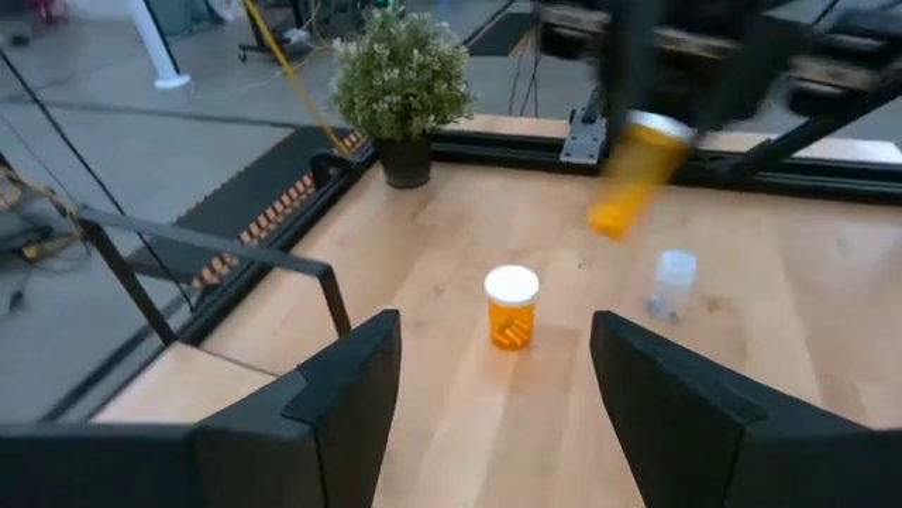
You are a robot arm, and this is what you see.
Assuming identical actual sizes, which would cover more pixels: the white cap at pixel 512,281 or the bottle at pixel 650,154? the bottle
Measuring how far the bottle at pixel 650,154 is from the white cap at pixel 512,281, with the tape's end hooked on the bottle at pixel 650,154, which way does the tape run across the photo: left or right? left
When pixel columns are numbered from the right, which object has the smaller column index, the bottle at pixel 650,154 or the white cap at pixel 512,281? the bottle
